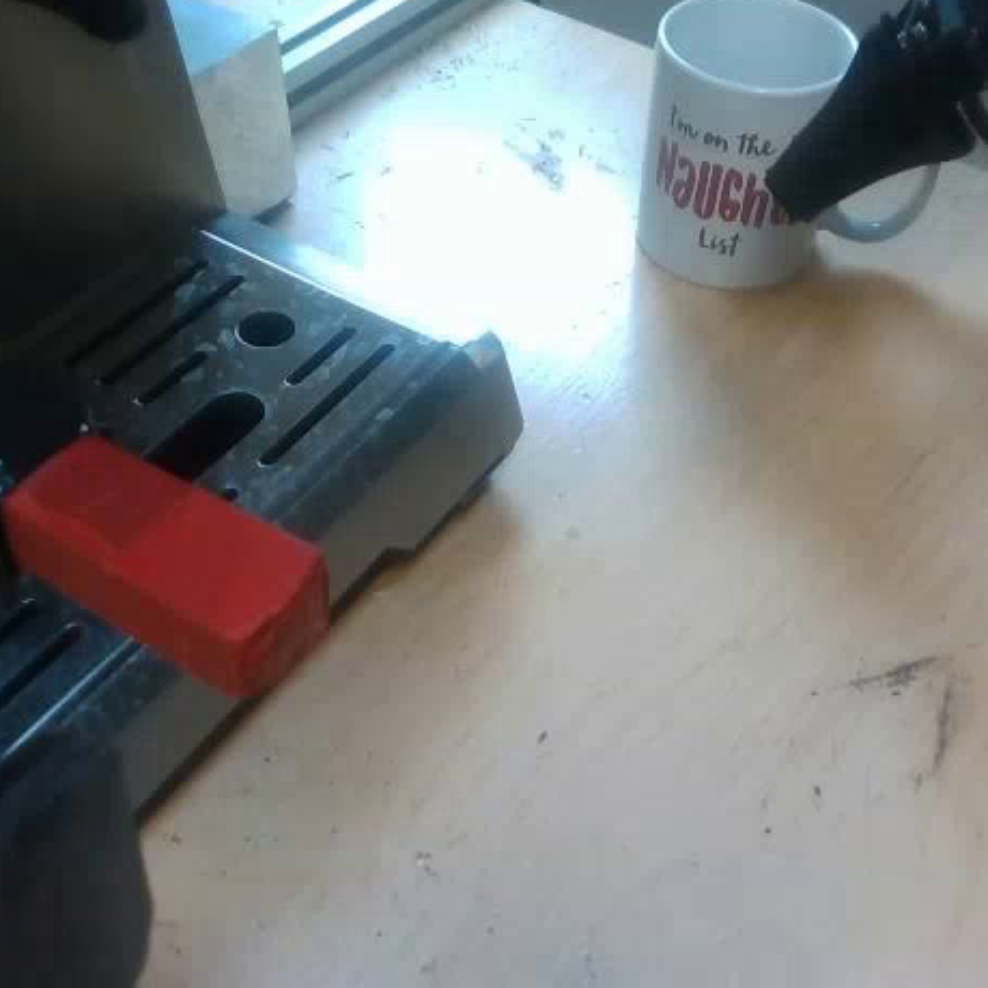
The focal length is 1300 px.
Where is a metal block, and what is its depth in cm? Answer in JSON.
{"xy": [237, 95], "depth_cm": 51.0}
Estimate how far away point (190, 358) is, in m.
0.418
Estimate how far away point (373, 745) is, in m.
0.389
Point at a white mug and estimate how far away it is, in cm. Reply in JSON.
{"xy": [739, 145], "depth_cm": 50.9}
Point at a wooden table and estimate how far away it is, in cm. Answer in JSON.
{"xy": [743, 601], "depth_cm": 43.7}
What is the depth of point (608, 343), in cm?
52.2
